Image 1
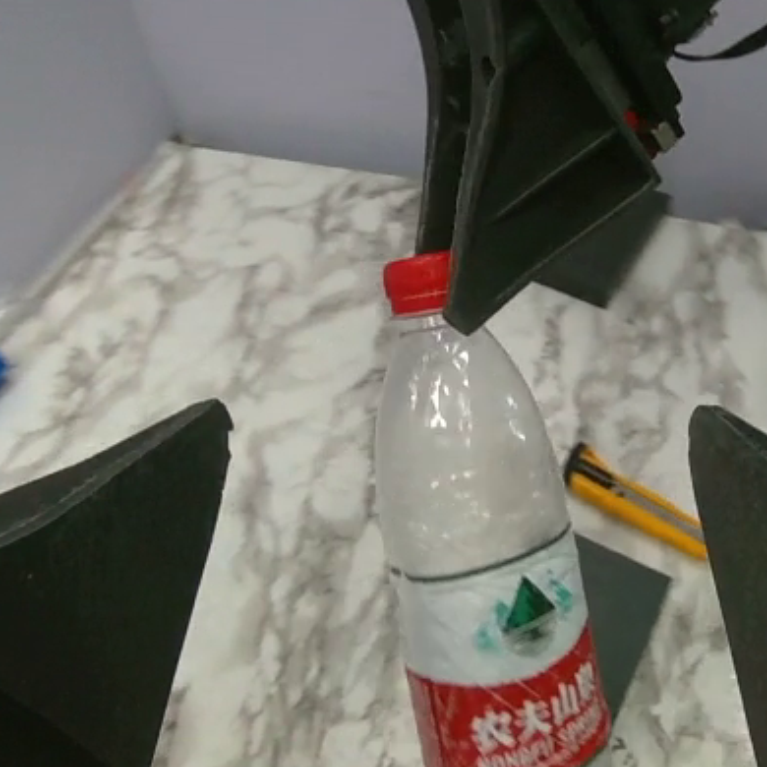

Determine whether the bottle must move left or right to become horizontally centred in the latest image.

left

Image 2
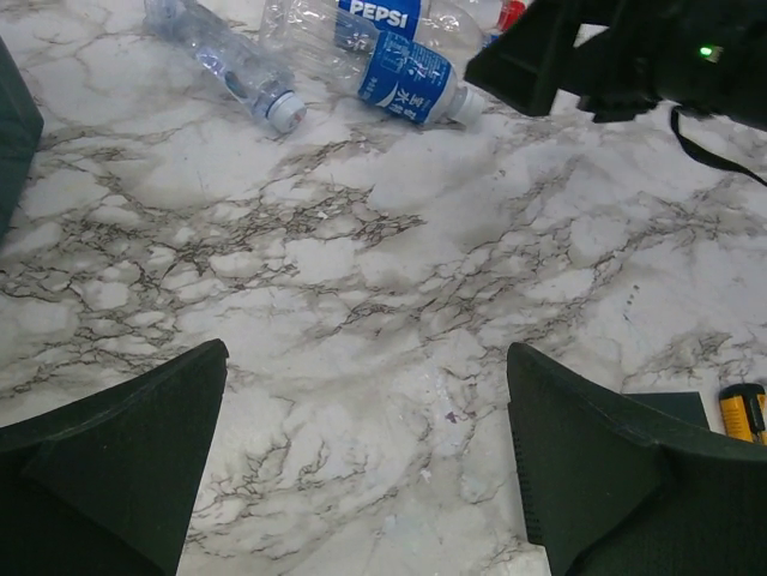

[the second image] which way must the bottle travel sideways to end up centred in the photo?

right

